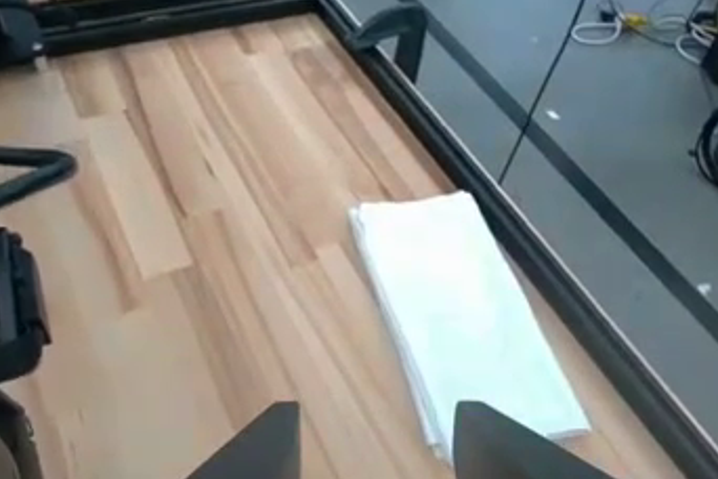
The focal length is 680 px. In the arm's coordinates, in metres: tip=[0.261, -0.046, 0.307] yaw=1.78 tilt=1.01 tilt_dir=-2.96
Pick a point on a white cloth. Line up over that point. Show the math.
White cloth: pixel (475, 351)
Going straight down, the gripper lands: below the image
Gap right in the image ≈ 0.120 m
Gap up in the image ≈ 0.230 m
Image right, in the arm's axes = (cos(yaw), sin(yaw)) = (cos(1.78), sin(1.78)) = (-0.208, 0.978)
Image up, in the arm's axes = (-sin(yaw), cos(yaw)) = (-0.978, -0.208)
Move = gap right · image right + gap up · image up = 0.120 · (-0.208, 0.978) + 0.230 · (-0.978, -0.208) = (-0.250, 0.070) m
New position = tip + move = (0.261, -0.046) + (-0.250, 0.070) = (0.011, 0.024) m
Length of the move = √((-0.250)² + 0.070²) = 0.260 m
Lined up before the move (within 0.02 m)? 0.260 ≥ 0.02, so no
